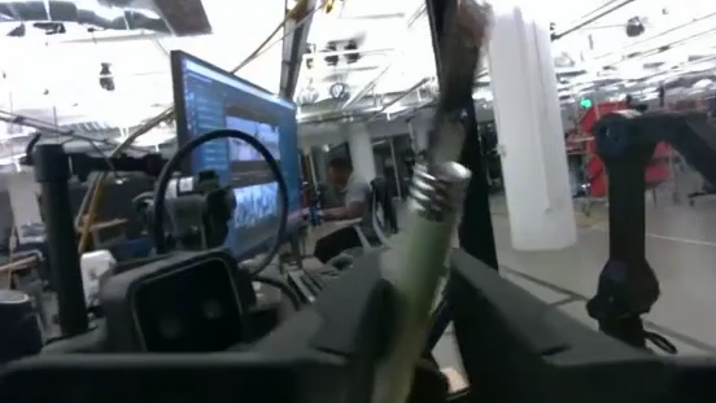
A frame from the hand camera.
Operator: From the camera's viewpoint, is the green handle at <411, 280> closer in than pixel <327, 57>? Reply YES or NO.
Robot: YES
Operator: Relative to the camera, is the metal collar at <439, 184> nearer than pixel <64, 46>? Reply YES or NO.
Robot: YES
Operator: Pixel <449, 230> vs pixel <117, 75>: is the first one nearer the camera? Reply YES or NO.
Robot: YES
Operator: From where this photo was taken, how far away is pixel <618, 309>? Give it in meters. Digits only.
Robot: 0.64
Operator: what is distance of pixel <380, 35> to the camera
Give it in meters. Digits only.
Robot: 5.02
Operator: Give the depth of pixel <693, 275> relative to the camera. Give it in meters. Digits only.
Robot: 3.18
Operator: dist the metal collar at <439, 184> to the green handle at <411, 280>? Give it in meters. Digits only.
Robot: 0.02
